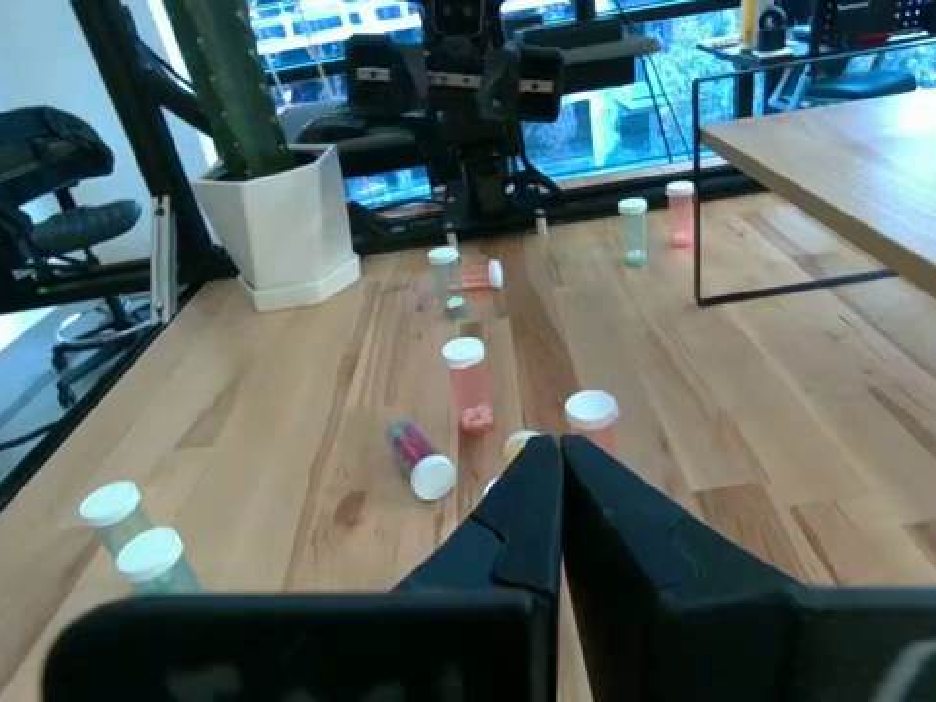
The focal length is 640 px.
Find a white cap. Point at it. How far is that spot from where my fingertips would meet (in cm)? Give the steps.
Where the fingertips would meet: at (568, 460), depth ~ 10.9 cm
White cap: at (591, 406), depth ~ 33.0 cm
Forward = object depth - fingertip depth = 33.0 - 10.9 = 22.1 cm
Right of the fingertips ~ 3.4 cm
Down from the fingertips ~ 0.9 cm
Total distance = sqrt(forward**2 + right**2 + down**2) = sqrt(22.1**2 + 3.4**2 + 0.9**2) = 22.4 cm
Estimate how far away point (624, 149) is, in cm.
352.6
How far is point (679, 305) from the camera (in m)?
0.540
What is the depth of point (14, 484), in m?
0.444
